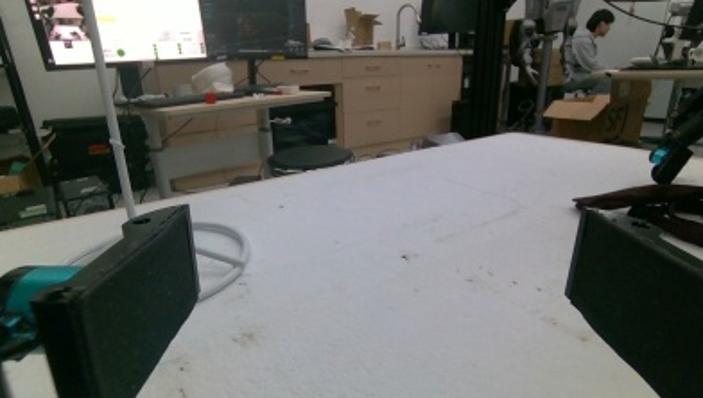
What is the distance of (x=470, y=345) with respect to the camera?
0.197 m

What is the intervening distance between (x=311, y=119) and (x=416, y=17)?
5.075 feet

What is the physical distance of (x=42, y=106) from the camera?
2386mm

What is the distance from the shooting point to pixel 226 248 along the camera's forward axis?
306mm

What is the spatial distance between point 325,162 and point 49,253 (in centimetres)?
105.8

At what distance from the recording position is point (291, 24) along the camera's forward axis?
6.425 ft

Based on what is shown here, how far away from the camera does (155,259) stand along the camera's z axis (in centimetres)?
7.3

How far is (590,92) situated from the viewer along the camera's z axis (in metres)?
3.418

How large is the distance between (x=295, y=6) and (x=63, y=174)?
1.688 meters

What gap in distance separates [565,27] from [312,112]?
2.214 meters

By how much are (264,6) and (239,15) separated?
141mm

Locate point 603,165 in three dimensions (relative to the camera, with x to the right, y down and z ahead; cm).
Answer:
(32.0, -4.2, 49.9)

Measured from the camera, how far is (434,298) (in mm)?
236

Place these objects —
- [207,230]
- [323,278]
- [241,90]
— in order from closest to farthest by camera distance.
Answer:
[323,278] → [207,230] → [241,90]

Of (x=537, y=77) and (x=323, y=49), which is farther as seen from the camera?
(x=537, y=77)

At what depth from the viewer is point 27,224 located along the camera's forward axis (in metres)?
1.170

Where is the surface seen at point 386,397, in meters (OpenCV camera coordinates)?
(0.015, 0.086, 0.168)

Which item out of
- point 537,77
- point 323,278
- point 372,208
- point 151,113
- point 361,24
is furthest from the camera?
point 537,77

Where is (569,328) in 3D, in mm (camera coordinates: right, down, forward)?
(115, 69, 207)

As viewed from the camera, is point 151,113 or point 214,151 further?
point 214,151

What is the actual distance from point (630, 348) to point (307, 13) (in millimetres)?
3374

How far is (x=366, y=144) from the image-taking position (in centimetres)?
327.7

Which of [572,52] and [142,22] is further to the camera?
[572,52]
